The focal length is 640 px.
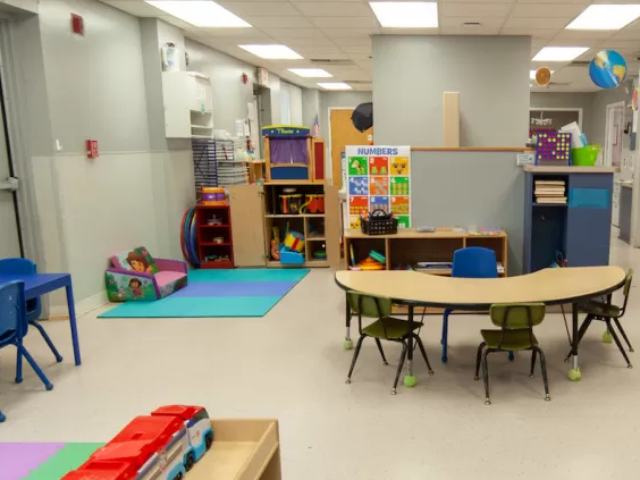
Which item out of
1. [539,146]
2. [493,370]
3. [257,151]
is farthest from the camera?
[257,151]

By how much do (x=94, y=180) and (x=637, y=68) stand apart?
9.06 meters

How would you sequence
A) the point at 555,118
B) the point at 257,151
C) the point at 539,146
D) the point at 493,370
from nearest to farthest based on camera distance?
1. the point at 493,370
2. the point at 539,146
3. the point at 257,151
4. the point at 555,118

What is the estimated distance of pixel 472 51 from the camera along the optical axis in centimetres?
800

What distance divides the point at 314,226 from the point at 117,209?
2.68 meters

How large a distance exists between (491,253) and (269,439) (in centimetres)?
340

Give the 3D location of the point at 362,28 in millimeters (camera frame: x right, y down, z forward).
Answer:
(601, -2598, 8124)

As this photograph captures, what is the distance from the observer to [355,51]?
33.8 feet

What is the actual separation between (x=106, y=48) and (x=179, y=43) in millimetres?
1383

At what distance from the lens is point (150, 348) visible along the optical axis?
5.72 meters

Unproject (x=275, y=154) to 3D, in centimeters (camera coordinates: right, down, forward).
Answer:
(-52, -118, 945)

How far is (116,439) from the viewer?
1.97m

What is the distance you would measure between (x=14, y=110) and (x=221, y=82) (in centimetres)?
443

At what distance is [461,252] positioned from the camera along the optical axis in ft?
17.6

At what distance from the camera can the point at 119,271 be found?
7.45 m

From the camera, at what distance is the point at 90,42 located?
23.9 feet

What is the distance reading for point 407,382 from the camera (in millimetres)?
4424

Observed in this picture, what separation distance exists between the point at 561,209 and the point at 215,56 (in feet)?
19.7

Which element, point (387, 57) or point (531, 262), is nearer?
point (531, 262)

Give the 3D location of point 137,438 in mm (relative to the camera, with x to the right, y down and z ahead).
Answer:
(-496, 574, 1970)

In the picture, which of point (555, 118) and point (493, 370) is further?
point (555, 118)

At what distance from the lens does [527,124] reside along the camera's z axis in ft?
26.1

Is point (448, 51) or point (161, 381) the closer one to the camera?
point (161, 381)
